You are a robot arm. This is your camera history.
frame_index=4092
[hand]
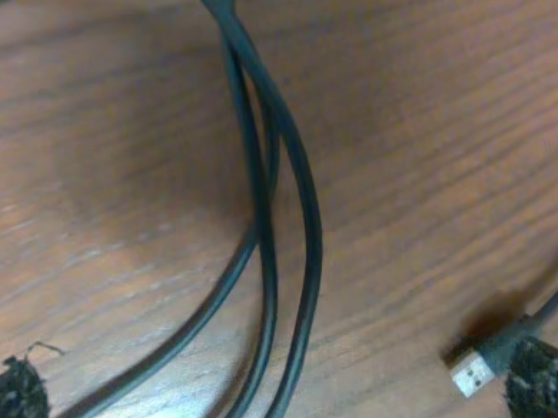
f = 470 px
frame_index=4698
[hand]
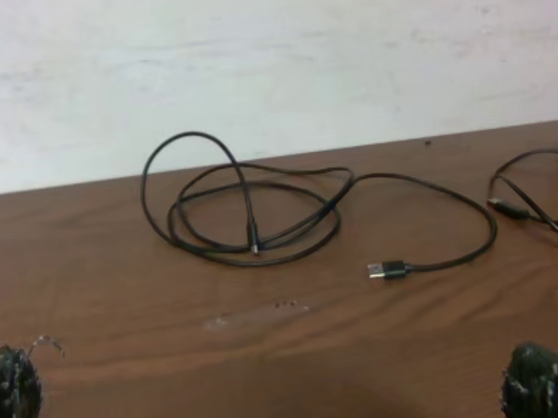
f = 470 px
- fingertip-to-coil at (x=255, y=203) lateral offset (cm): left: 1.2
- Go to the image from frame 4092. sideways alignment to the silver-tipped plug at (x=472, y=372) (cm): right: 7.3
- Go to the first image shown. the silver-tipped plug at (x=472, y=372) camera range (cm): 16.1
